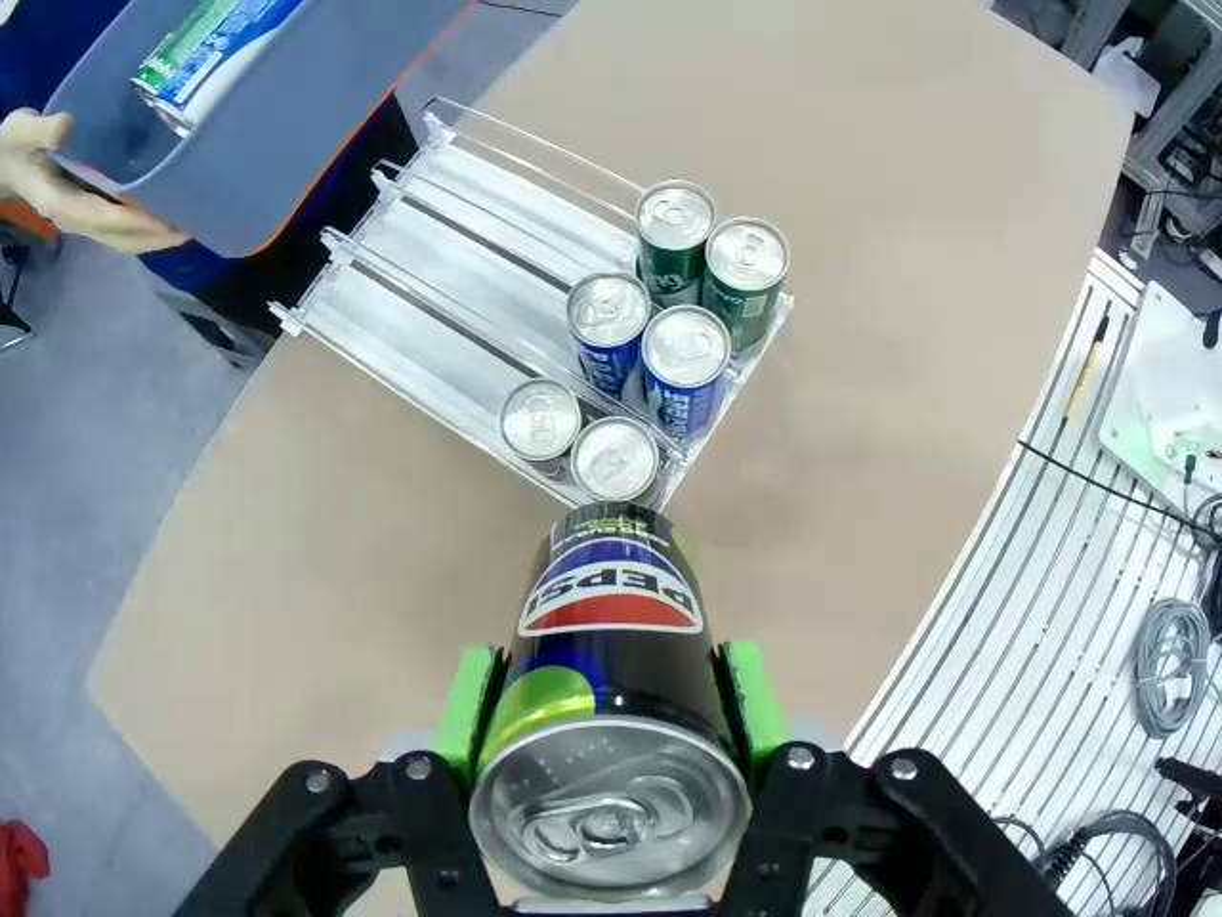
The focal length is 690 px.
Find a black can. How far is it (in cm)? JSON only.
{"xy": [608, 797], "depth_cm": 10.0}
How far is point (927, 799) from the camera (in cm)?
8.9
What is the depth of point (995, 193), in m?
0.547
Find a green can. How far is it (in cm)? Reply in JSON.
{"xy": [749, 249], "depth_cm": 40.4}
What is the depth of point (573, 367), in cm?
54.1
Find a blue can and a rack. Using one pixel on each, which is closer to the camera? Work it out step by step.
Blue can: pixel (684, 348), depth ≈ 39.6 cm
Rack: pixel (443, 295), depth ≈ 56.7 cm
Compare the depths: 39.6 < 56.7
Closer: blue can
